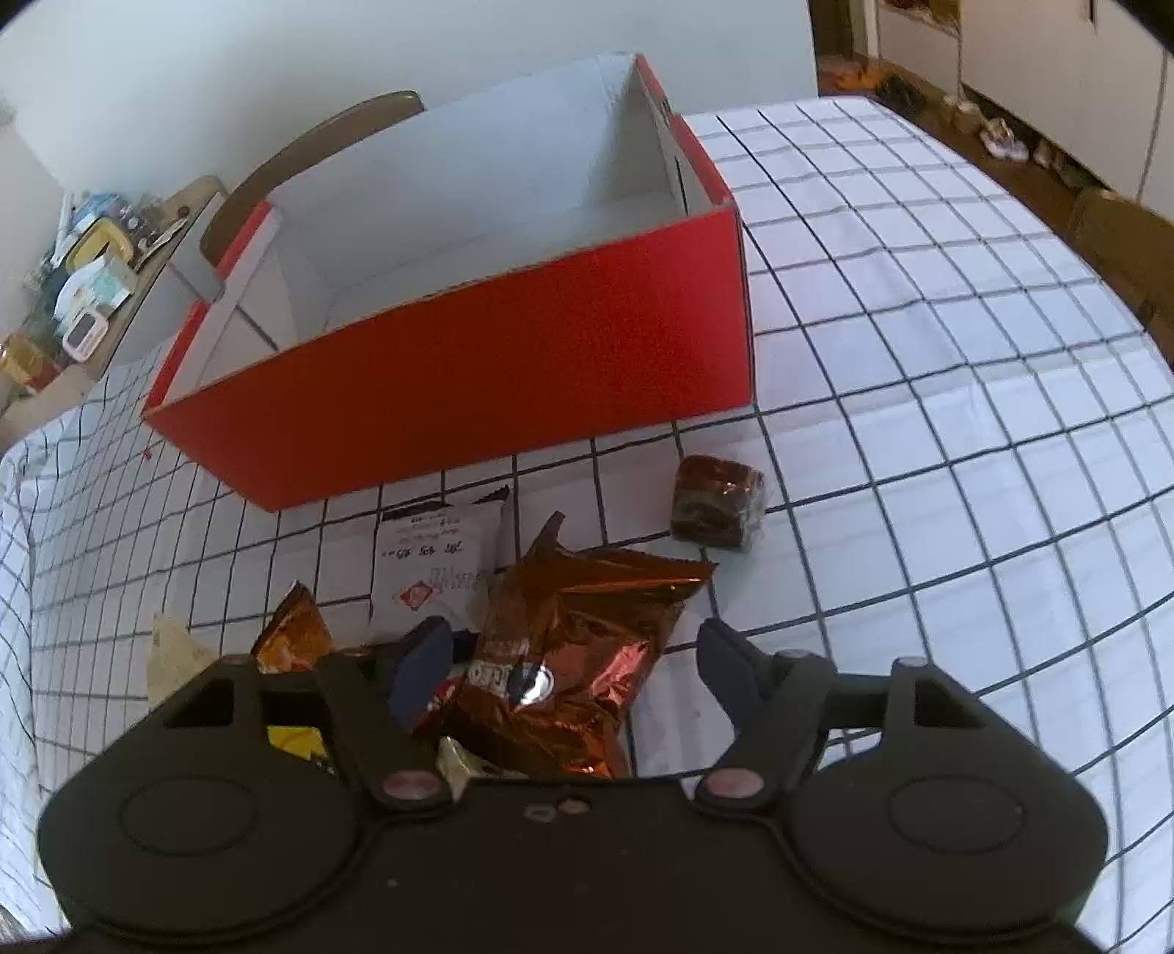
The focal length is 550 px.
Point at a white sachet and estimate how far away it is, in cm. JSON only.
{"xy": [433, 565], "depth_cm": 22.4}
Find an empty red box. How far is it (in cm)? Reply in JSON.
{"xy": [477, 381], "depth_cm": 20.6}
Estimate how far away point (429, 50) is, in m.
0.741
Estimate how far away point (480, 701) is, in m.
0.161
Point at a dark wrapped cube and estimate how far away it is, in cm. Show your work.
Pixel: (715, 503)
Edges: (711, 548), (726, 459)
Size in pixels = √((726 − 711)² + (548 − 459)²) = 90 px
Real size ≈ 3.4 cm
Distance from the camera = focal length × real size ÷ size in pixels = 550 × 3.4 ÷ 90 = 20.8 cm
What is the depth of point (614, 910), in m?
0.039
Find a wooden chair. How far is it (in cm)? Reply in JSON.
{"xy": [315, 147], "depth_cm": 70.6}
